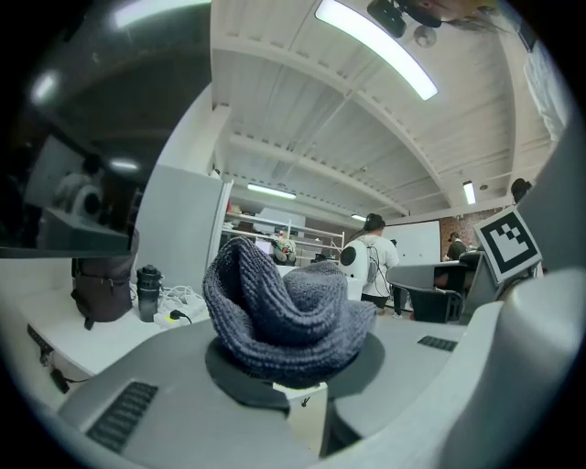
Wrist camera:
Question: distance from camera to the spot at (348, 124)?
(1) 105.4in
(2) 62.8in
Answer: (2)

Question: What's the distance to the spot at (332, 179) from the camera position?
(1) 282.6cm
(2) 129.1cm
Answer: (1)

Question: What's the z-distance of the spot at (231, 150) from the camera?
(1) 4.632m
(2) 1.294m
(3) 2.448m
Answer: (3)

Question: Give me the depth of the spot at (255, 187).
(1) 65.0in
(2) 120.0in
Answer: (2)

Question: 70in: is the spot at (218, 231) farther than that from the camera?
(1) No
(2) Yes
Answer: (1)

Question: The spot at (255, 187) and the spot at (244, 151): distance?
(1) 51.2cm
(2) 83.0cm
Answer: (2)

